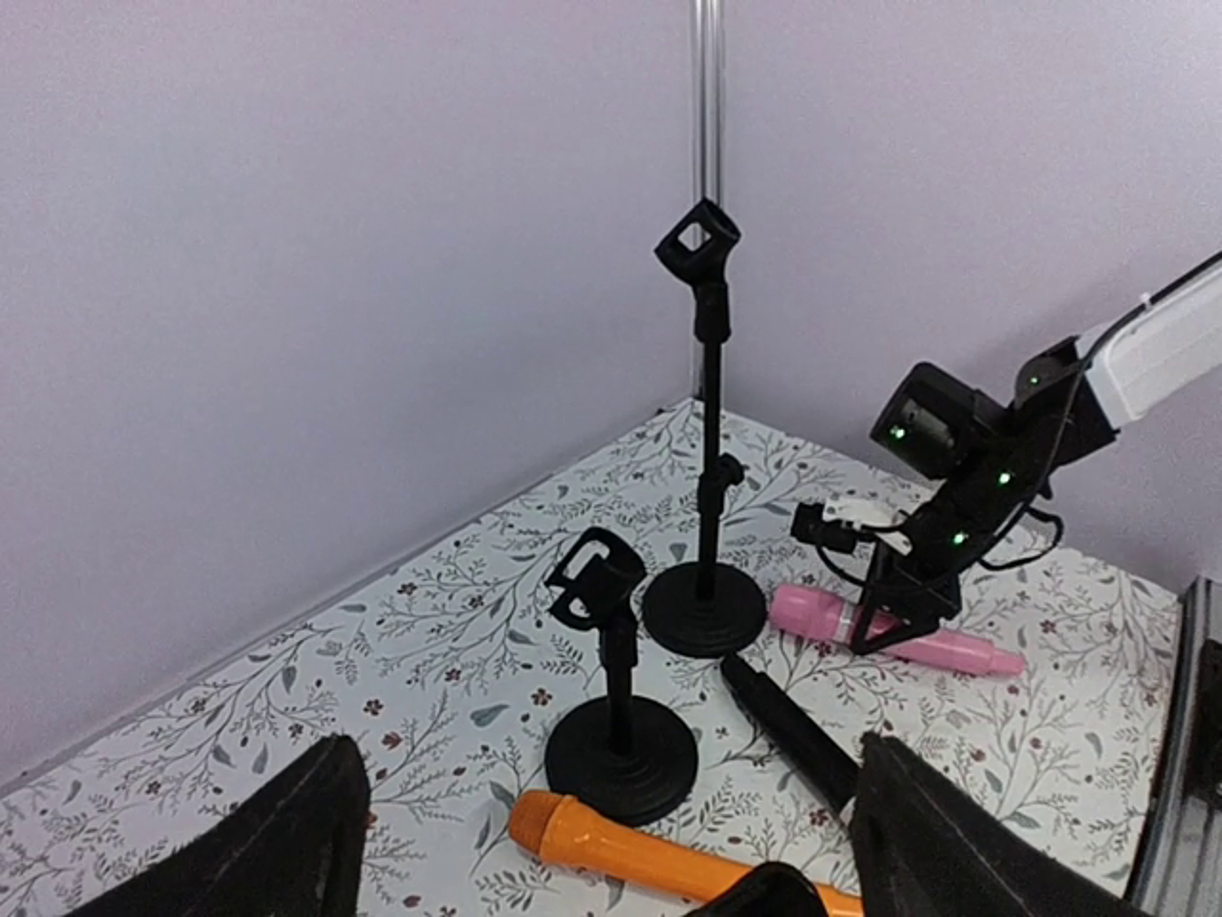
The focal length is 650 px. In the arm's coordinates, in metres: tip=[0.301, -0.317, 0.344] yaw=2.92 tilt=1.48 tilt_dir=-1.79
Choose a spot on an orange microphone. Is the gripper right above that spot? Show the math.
Orange microphone: at (554, 826)
Spot straight below the gripper: below the picture
Offset right in the picture: about -0.039 m
Offset up in the picture: about 0.135 m
Picture right, in the arm's axes = (cos(yaw), sin(yaw)) = (cos(2.92), sin(2.92)) = (-0.976, 0.220)
Picture up, in the arm's axes = (-sin(yaw), cos(yaw)) = (-0.220, -0.976)
Move = offset right * picture right + offset up * picture up = -0.039 * (-0.976, 0.220) + 0.135 * (-0.220, -0.976) = (0.008, -0.140) m
Target = tip + move = (0.301, -0.317) + (0.008, -0.140) = (0.309, -0.457) m
Length of the move = sqrt(0.008^2 + (-0.140)^2) = 0.140 m
Lined up (within 0.02 m)? 0.140 >= 0.02, so no
